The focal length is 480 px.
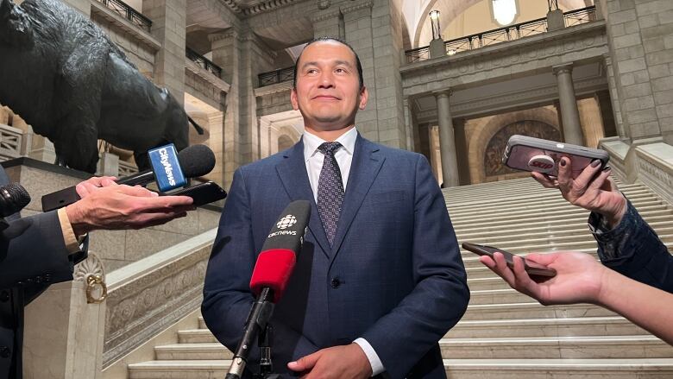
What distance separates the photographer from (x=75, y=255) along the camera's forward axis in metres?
1.79

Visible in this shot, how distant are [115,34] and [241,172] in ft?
48.5

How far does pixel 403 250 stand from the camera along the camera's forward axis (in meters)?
1.80

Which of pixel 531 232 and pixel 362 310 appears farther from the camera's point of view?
pixel 531 232

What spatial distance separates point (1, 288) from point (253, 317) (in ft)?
3.17

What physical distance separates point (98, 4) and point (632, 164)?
14.4m

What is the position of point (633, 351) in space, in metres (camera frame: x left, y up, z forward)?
(-2.25, -1.23, 3.63)

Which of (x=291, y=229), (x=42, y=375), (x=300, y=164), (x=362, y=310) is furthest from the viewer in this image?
(x=42, y=375)

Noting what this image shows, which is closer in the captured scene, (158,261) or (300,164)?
(300,164)

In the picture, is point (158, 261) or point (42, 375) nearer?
point (42, 375)

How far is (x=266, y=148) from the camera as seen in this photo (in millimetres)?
21141

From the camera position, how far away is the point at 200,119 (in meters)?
22.1

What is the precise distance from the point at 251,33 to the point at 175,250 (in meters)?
17.6

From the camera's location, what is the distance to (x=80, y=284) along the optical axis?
360 centimetres

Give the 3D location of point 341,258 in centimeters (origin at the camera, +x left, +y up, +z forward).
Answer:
(-2, -25, 171)

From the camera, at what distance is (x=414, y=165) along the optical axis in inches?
76.9

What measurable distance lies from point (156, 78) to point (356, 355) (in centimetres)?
1593

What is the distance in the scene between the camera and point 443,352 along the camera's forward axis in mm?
4055

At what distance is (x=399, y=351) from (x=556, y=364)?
253 cm

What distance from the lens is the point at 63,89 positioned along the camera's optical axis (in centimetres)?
584

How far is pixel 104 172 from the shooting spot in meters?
9.60

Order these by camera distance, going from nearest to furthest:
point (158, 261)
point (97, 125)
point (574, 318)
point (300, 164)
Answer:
point (300, 164)
point (574, 318)
point (158, 261)
point (97, 125)

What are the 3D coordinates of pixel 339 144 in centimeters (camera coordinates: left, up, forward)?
(-1, 18, 196)
